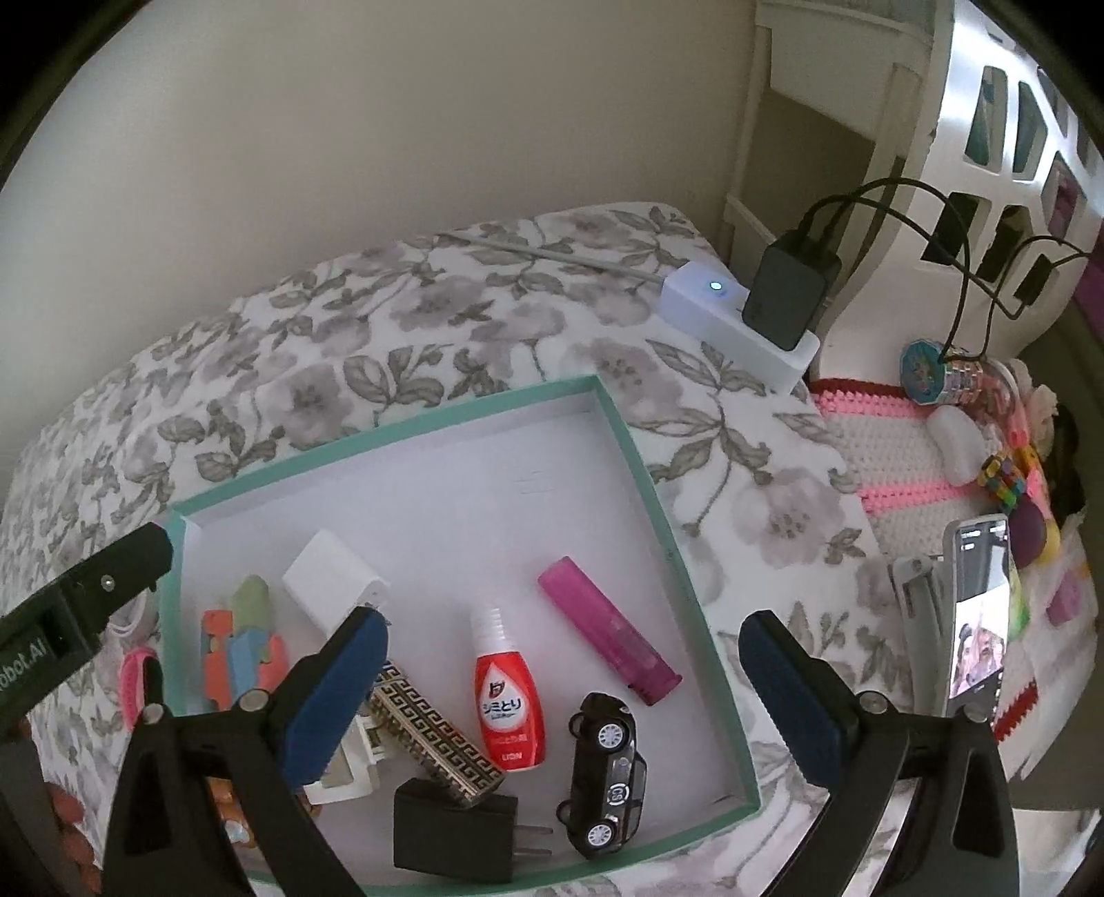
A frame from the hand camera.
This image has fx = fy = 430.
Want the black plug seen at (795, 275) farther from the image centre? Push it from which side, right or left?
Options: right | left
left
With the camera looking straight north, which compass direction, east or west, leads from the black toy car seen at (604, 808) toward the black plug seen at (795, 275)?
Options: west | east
east
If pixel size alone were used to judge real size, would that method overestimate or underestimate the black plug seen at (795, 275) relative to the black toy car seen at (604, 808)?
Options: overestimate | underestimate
underestimate
